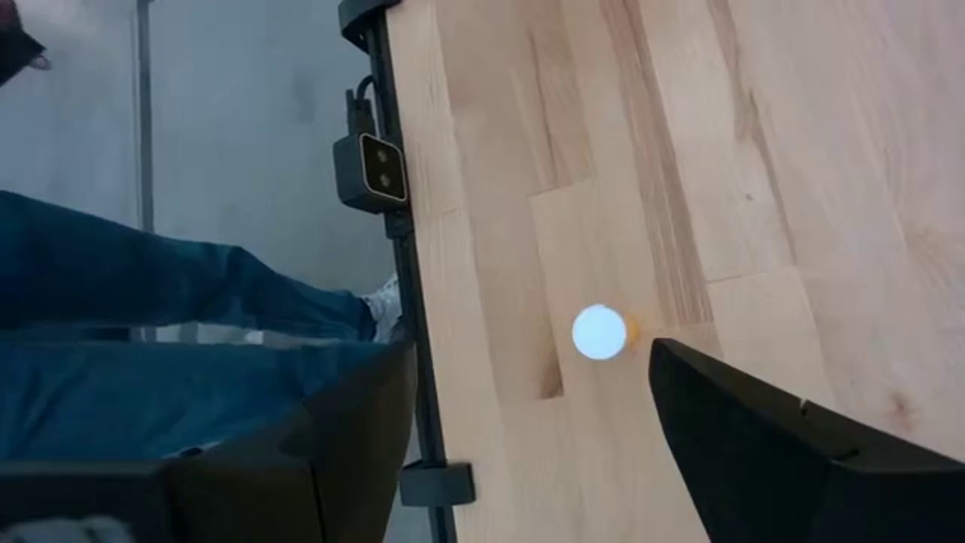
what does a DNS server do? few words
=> Translates domain names to IP addresses
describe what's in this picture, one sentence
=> Dark gripper jaws over a light wooden tabletop with a small item on it that has a round white top.
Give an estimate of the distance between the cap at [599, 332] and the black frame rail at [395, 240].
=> The Euclidean distance from the cap at [599, 332] to the black frame rail at [395, 240] measures 18.9 cm.
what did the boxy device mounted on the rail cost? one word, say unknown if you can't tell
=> Unknown
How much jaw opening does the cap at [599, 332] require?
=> Side to side, the width of the cap at [599, 332] is about 2.7 cm.
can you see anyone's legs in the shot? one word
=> Yes
